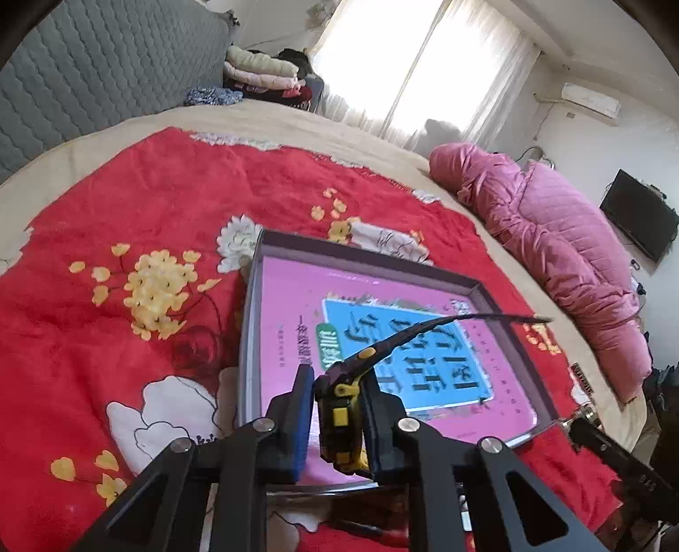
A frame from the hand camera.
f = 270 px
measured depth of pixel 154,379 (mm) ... 132
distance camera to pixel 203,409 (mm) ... 132
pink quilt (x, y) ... 550,239
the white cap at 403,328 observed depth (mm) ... Not in the image.
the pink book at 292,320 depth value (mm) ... 218
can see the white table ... Nope.
